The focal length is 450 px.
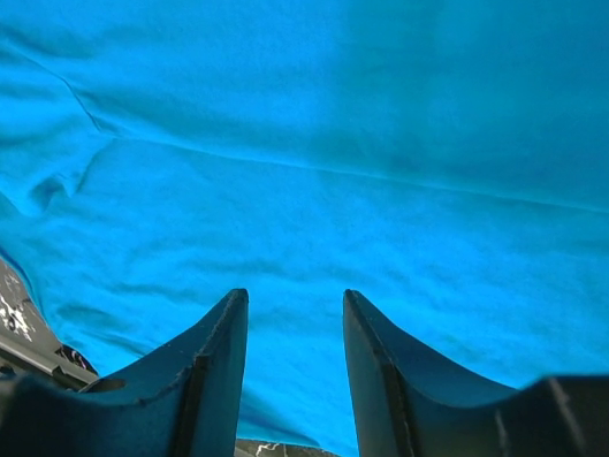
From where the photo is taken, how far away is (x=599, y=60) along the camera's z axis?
0.422 ft

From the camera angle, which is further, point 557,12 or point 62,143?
point 62,143

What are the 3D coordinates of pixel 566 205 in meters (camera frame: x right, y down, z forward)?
(0.089, -0.008, 0.153)

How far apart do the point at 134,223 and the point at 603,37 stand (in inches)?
9.78

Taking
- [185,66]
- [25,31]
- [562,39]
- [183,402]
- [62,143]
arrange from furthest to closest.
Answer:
1. [62,143]
2. [25,31]
3. [185,66]
4. [562,39]
5. [183,402]

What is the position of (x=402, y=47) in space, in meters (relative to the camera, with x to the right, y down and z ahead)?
(0.033, -0.061, 0.153)

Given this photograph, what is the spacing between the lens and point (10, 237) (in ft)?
1.21

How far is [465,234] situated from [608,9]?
84 millimetres

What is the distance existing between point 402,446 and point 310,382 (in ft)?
0.72

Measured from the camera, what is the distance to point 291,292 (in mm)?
242

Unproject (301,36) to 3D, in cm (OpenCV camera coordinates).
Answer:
(-0.1, -7.1, 16.7)

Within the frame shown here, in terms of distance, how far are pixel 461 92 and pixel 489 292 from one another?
0.08 meters

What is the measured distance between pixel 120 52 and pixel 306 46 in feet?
0.33

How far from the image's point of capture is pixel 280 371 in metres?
0.28

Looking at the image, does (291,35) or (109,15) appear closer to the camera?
(291,35)

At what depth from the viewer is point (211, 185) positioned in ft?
0.75

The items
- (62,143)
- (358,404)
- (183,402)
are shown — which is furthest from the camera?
(62,143)

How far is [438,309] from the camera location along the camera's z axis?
7.92 inches

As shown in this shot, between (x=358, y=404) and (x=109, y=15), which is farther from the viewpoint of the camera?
(x=109, y=15)

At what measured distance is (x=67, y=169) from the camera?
10.65 inches

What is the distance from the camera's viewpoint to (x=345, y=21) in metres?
0.16

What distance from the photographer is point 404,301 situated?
0.21m
